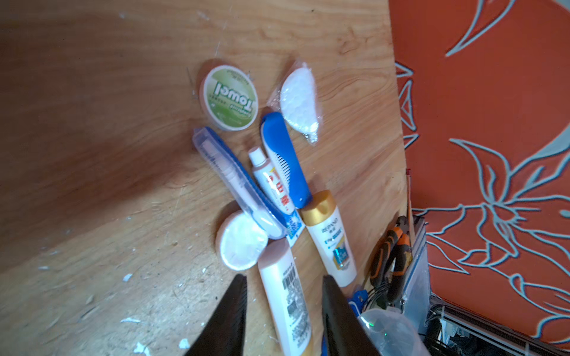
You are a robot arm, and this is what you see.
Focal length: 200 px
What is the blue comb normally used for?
Combing hair
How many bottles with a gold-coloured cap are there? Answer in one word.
One
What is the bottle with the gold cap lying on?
A wooden surface
Find the real distance, not the image one, between the white-labelled mini bottle at (287, 304) and the surface at (305, 22). No need to be exact. Say it as you would aloud.
Two hundred sixty-eight millimetres
